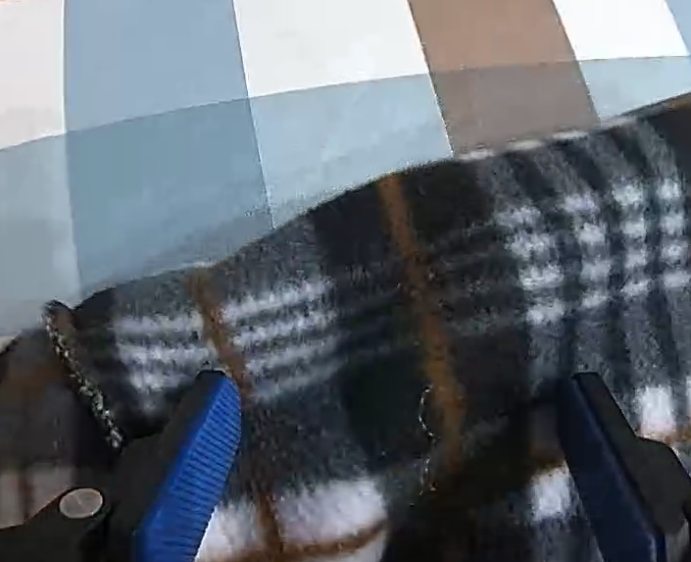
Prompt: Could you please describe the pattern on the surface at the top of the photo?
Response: It has a pattern of large checks in white, pale blue-grey and brown.

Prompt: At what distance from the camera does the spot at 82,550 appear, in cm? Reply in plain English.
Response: Around 6.8 centimeters.

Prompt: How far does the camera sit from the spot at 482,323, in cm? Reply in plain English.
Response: The camera is 12.0 centimeters from the spot at 482,323.

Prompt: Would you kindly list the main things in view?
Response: In view are a dark fuzzy plaid fabric, a checked cloth beneath it, and two gripper fingers with blue pads.

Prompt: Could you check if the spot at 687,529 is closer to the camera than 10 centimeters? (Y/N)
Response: Y.

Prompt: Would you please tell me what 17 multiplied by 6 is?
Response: 17 multiplied by 6 is 102.

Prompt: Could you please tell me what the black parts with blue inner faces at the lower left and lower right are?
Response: They are the two fingers of the gripper.

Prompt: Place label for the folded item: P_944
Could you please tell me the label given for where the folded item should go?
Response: P_944

